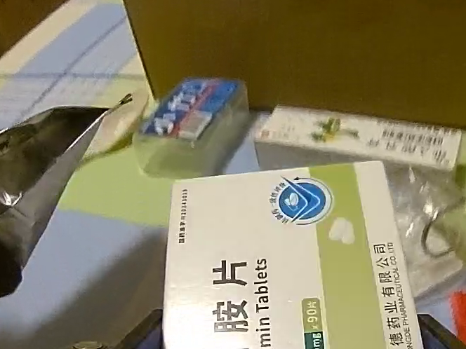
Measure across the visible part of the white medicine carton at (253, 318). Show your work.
Real span ≈ 6.3 cm
Edges: (163, 316), (417, 322)
Apparent span = √((417 - 163)² + (322 - 316)²) = 254 px
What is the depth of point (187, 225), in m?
0.146
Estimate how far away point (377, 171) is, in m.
0.153
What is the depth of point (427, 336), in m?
0.123
